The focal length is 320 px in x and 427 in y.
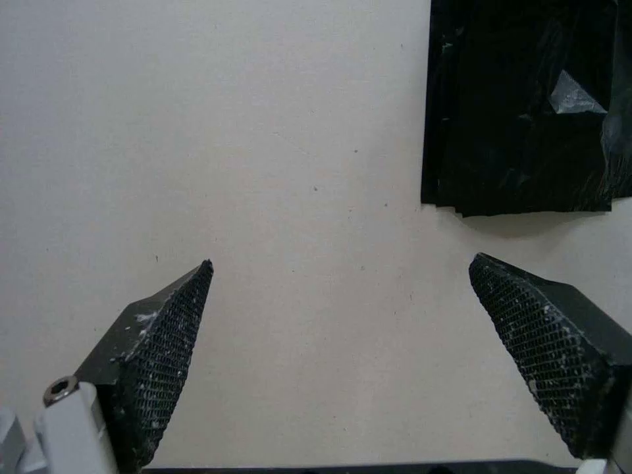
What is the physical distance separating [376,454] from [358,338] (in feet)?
0.523

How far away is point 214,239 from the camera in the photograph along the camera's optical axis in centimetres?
50.5

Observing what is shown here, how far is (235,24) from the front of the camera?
460 millimetres

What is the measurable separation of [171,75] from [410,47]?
13.82 inches

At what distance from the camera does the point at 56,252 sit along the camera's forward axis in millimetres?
522

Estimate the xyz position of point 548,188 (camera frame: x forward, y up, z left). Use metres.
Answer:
(0.442, 0.054, -0.324)

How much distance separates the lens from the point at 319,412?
1.758 ft

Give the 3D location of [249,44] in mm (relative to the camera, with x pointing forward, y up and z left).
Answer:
(463, 213, 96)

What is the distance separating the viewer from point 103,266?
52.0cm

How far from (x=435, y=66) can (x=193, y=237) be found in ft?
1.340

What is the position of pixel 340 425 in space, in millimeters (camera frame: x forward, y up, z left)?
(537, -234, -41)

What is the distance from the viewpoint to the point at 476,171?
0.453 meters

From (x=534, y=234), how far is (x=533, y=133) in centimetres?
12.0

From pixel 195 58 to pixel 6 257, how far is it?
411mm

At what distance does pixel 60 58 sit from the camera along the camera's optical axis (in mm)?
481

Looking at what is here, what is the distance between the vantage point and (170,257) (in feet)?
1.681

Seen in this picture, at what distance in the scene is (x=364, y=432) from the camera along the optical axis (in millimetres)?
537

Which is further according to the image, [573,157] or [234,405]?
[234,405]

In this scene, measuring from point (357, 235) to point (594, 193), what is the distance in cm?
33.4
